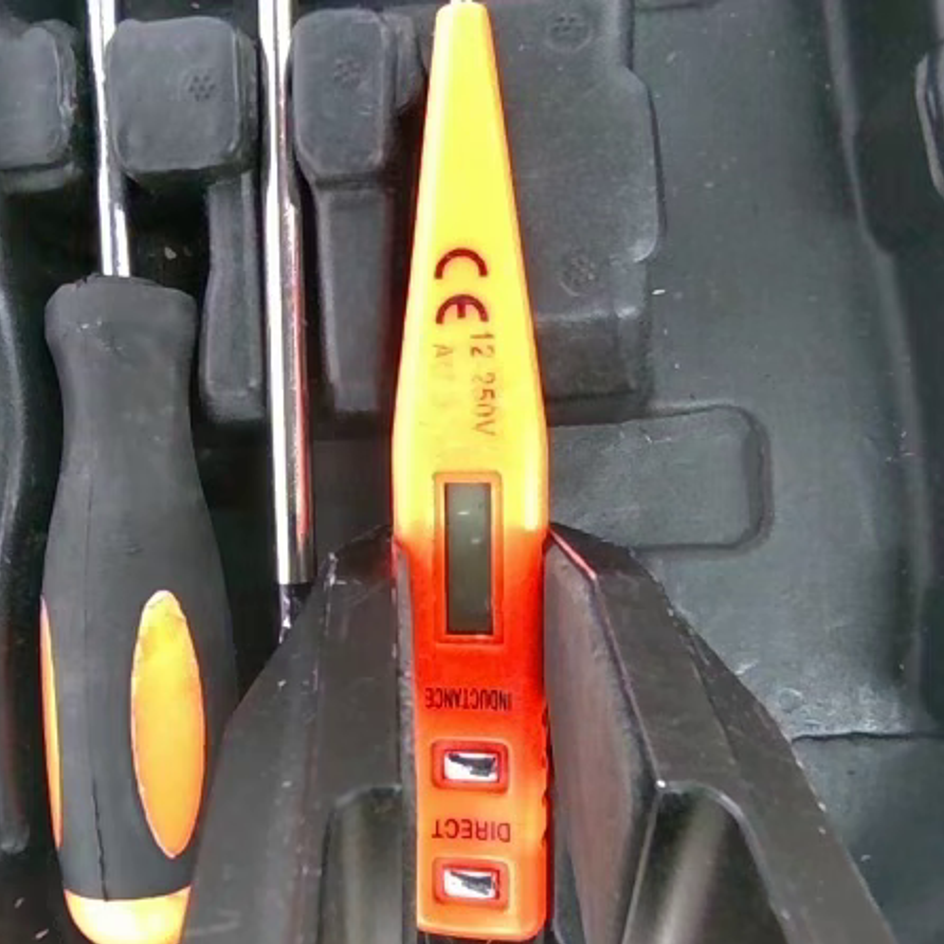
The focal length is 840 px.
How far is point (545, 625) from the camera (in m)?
0.09
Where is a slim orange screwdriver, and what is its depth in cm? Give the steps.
Location: (466, 530)
Edges: (394, 470), (547, 470)
Size in the image = 547 - 394 = 153 px
True size ~ 1.7 cm
Distance from the camera = focal length * true size / size in the image = 840 * 1.7 / 153 = 9.3 cm
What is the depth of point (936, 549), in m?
0.10
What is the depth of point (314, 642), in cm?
7.6
